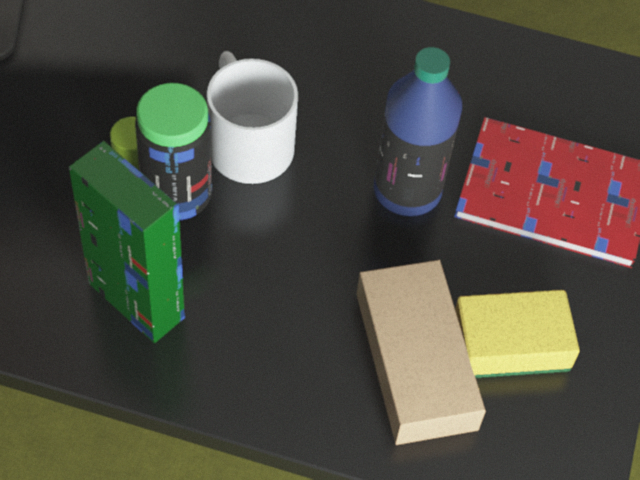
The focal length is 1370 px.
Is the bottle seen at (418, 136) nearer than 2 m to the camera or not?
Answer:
Yes.
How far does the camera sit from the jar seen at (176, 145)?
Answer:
1.22 m.
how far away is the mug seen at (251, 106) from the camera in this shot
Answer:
1.39 m.
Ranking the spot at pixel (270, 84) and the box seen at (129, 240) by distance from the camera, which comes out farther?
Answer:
The spot at pixel (270, 84).
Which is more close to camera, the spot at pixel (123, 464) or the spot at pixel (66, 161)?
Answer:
The spot at pixel (66, 161).
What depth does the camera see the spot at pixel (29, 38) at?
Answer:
1.44 m.
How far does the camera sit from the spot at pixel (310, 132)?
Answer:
1.39 m.
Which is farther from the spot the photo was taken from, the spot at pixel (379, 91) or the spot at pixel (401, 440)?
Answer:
The spot at pixel (379, 91).
